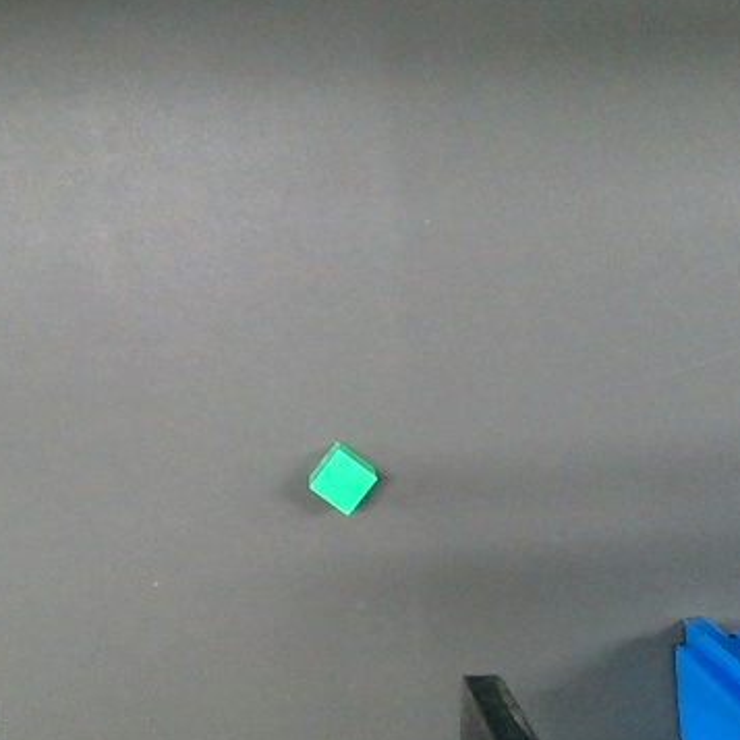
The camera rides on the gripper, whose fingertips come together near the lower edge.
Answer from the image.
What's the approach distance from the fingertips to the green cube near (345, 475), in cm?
41.6
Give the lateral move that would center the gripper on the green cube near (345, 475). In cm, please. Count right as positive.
+5.6
